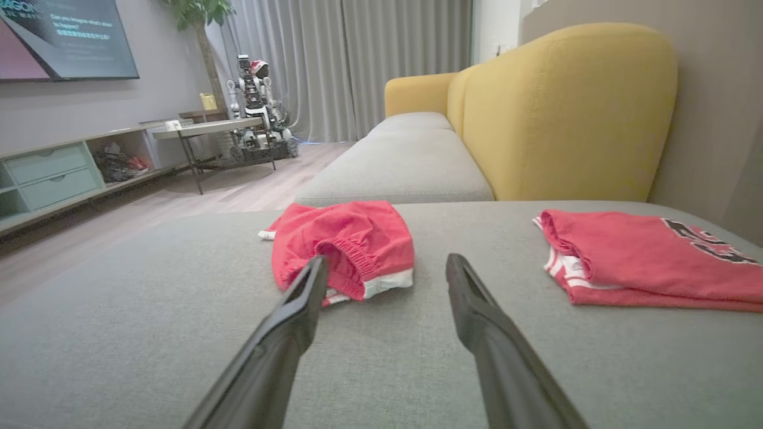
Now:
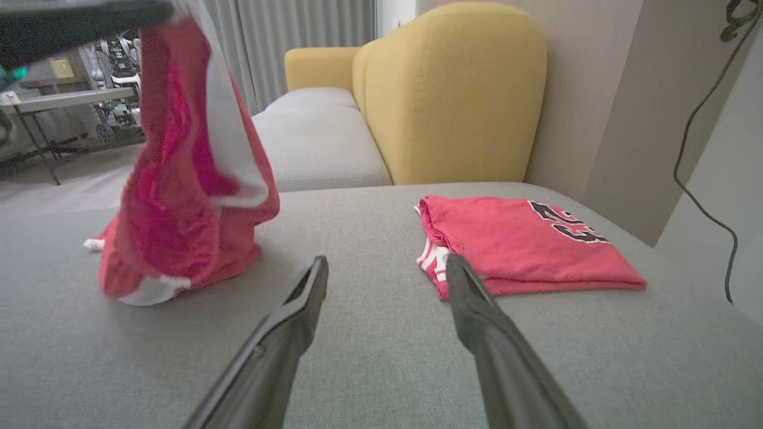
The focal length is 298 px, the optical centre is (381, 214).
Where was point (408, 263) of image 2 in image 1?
[533, 269]
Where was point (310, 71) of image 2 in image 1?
[406, 97]
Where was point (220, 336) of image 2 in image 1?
[375, 309]
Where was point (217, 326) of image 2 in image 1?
[371, 301]
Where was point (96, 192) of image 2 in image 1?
[230, 201]
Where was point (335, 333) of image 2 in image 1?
hidden
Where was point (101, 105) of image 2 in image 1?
[236, 131]
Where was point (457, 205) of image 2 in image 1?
[582, 218]
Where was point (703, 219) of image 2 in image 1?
out of view
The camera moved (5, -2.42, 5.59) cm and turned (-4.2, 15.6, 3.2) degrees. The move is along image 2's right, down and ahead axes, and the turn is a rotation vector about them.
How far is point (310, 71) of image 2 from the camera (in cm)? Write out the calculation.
In image 1: (406, 97)
Lens distortion: small
With the camera's turn undone = (406, 97) rotated by (4.2, -15.6, -3.2) degrees = (316, 70)
Shift in x = 316 - 310 = 6 px, too small to triangulate
Depth by eye ~ 273.1 cm
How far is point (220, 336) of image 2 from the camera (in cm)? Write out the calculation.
In image 1: (375, 309)
Lens distortion: small
With the camera's turn undone = (375, 309) rotated by (4.2, -15.6, -3.2) degrees = (297, 291)
Shift in x = 297 - 220 = 77 px
Pixels from centre = 297 - 381 = -84 px
Depth = (focal length * move right - pixels from centre * move ahead) / shift = (298 * 5 - (-84) * 5.59) / 77 = (1490 - (-469.56)) / 77 = 1959.56 / 77 = 25.4 cm
